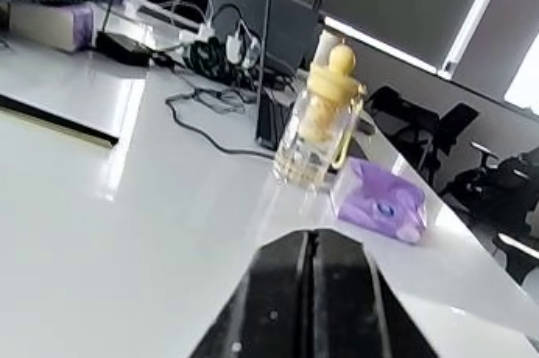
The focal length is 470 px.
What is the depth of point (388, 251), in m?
0.57
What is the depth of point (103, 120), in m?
0.57
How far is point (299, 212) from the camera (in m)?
0.57
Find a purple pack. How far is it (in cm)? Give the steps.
Pixel: (376, 200)
Edges: (336, 183), (426, 217)
Apparent span = √((426 − 336)² + (217 − 183)²) = 96 px
Actual span ≈ 12.8 cm
Depth = focal length × actual span ÷ apparent span = 470 × 12.8 ÷ 96 = 62.7 cm
